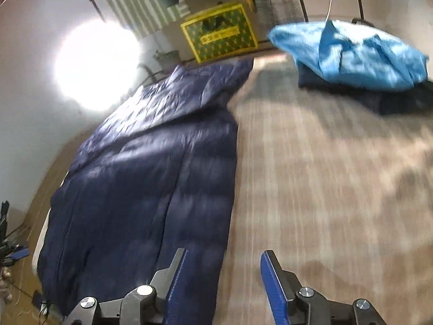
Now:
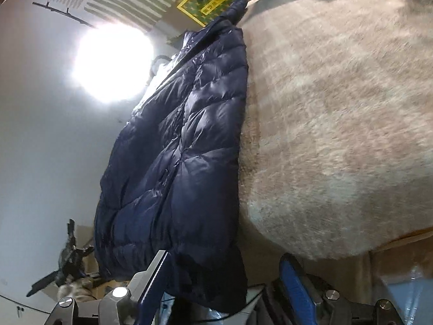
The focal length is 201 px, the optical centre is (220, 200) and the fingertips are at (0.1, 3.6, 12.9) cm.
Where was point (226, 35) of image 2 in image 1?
[221, 134]
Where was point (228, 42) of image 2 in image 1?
[222, 148]
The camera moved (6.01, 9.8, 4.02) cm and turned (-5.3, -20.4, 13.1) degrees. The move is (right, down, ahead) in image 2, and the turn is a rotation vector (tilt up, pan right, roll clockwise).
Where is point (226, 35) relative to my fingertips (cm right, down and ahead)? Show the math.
Same point in image 1: (221, 134)
Lens distortion: too large to triangulate
Depth ≈ 19.6 cm
Right of the camera ≈ 0.8 cm
Down from the camera ≈ -21.5 cm
From the fingertips = (right, down, depth) − fingertips = (0.8, -21.5, 19.6) − (0.1, 3.6, 12.9) = (0.7, -25.1, 6.7) cm
Between the fingers? no
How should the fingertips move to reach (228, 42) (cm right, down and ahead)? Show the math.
Same point in image 1: (222, 148)
Lens distortion: too large to triangulate
Depth ≈ 18.4 cm
Right of the camera ≈ 0.9 cm
Down from the camera ≈ -18.9 cm
From the fingertips = (right, down, depth) − fingertips = (0.9, -18.9, 18.4) − (0.1, 3.6, 12.9) = (0.8, -22.5, 5.5) cm
Between the fingers? no
